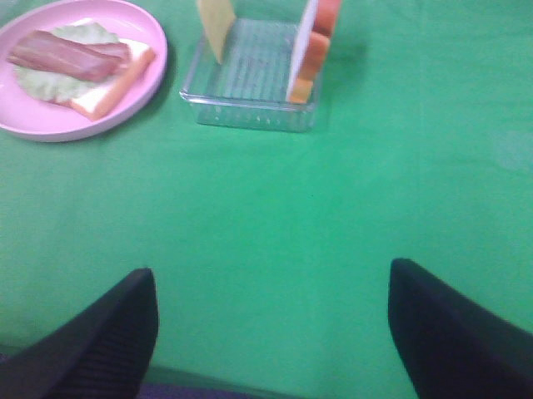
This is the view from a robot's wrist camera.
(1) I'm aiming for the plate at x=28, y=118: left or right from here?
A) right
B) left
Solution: B
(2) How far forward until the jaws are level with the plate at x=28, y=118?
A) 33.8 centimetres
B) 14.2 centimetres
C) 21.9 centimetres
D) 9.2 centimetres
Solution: A
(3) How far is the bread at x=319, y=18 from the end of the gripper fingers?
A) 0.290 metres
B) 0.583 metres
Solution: A
